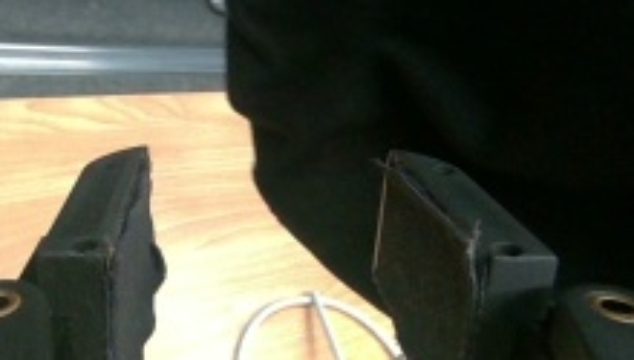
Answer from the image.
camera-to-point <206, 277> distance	428mm
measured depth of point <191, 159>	484mm
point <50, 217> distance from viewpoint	390mm
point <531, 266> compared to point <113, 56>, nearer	point <531, 266>
